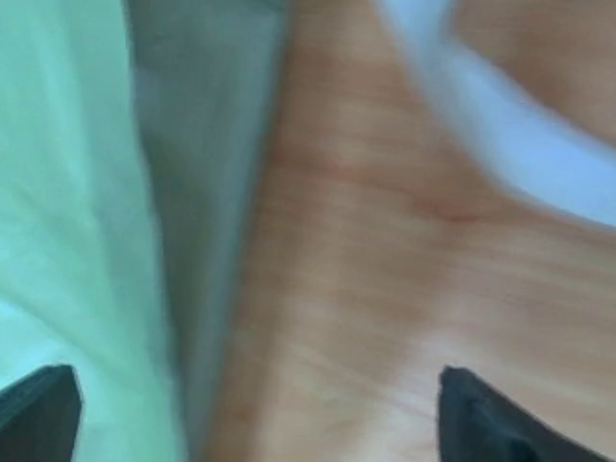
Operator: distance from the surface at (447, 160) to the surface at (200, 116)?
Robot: about 0.069 m
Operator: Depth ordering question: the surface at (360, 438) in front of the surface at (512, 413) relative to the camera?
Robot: no
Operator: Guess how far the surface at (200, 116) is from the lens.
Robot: about 0.224 m
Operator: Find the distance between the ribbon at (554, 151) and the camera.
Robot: about 0.214 m
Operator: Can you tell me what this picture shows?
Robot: It is a blurry close-up of a wooden surface with light green material on the left, a pale strip curving across the upper right, and dark gripper tips at the bottom edge.
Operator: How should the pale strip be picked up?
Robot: Pinch it gently between the fingers and lift slowly, since it may be flexible.
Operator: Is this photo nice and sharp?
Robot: No, it is quite blurry, with soft edges and little fine detail.
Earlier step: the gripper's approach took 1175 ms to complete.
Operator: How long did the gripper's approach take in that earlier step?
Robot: It took 1175 ms.
